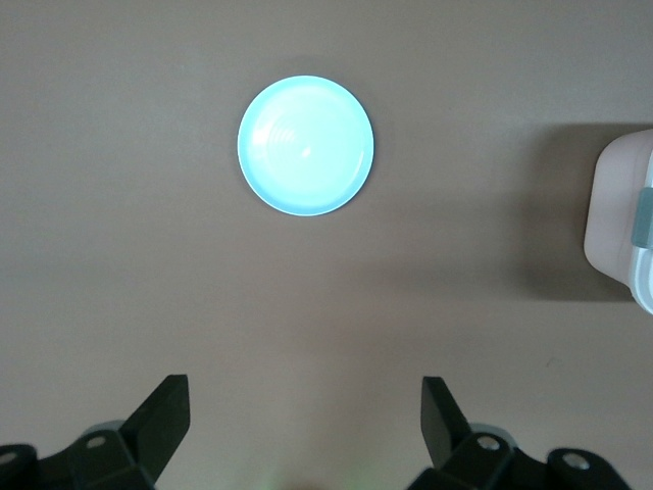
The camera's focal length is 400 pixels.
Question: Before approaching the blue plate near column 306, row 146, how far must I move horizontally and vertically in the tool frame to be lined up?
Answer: Go 2.3 cm to the left and 17.0 cm up.

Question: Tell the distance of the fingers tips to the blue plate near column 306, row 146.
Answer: That's about 43.6 cm.

